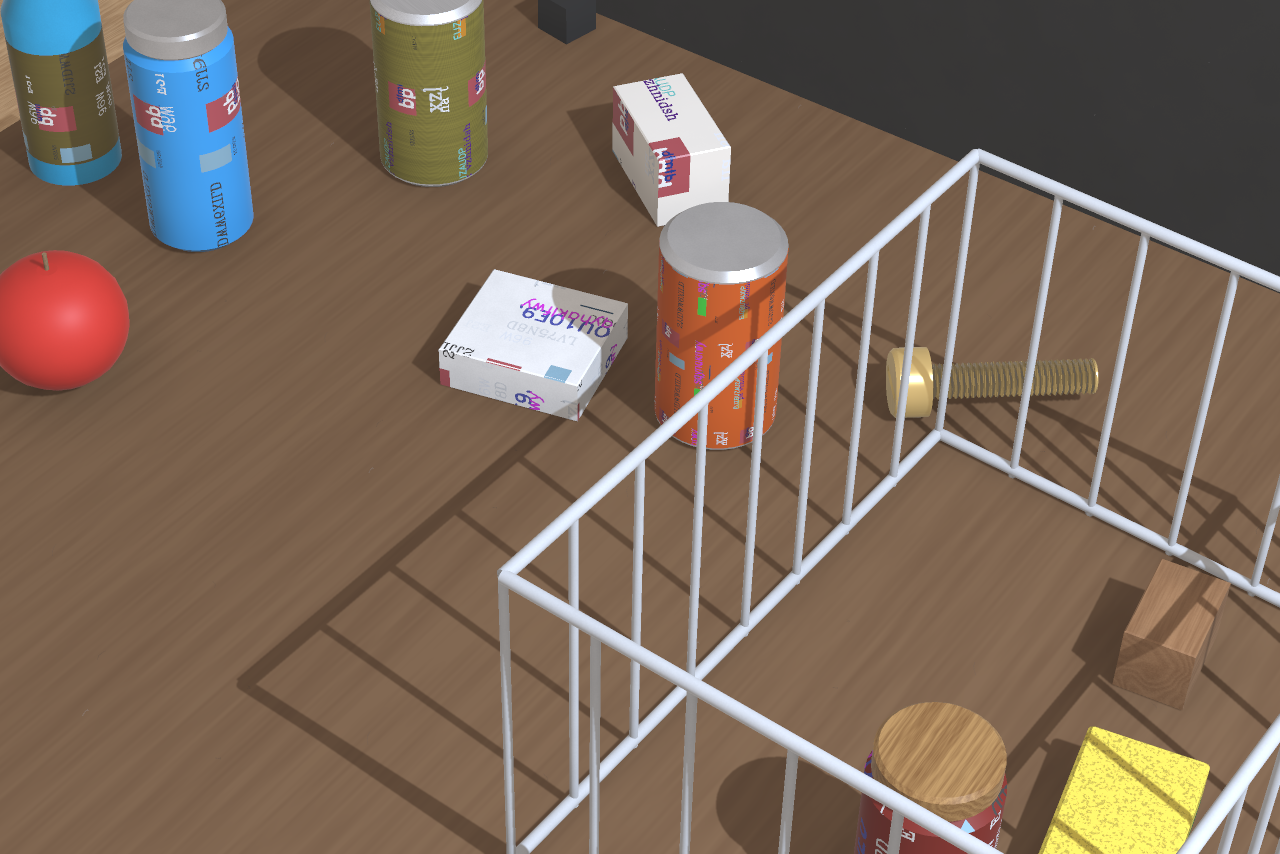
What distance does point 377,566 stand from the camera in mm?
1218

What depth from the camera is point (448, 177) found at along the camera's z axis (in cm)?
144.7

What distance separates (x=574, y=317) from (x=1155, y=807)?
0.431 meters

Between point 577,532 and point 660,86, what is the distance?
1.736ft

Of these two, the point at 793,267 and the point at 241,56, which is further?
the point at 241,56

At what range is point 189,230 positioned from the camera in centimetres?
138.6

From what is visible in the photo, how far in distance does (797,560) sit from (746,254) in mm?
156

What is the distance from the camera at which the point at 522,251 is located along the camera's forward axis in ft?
4.627

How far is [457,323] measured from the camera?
4.328 feet

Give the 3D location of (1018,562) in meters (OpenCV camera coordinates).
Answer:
(0.193, 0.069, 1.228)

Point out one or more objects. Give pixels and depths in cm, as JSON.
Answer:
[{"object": "jar", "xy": [935, 776], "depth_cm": 98.5}, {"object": "box", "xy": [534, 344], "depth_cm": 130.7}]

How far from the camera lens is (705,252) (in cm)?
121.6

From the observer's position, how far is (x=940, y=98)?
5.937 ft

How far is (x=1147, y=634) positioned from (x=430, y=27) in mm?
540

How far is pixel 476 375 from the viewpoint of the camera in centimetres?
130.6

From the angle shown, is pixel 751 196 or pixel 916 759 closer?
pixel 916 759

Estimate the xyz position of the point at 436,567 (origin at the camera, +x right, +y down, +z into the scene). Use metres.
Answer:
(-0.103, 0.071, 1.219)

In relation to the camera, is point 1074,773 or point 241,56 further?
point 241,56
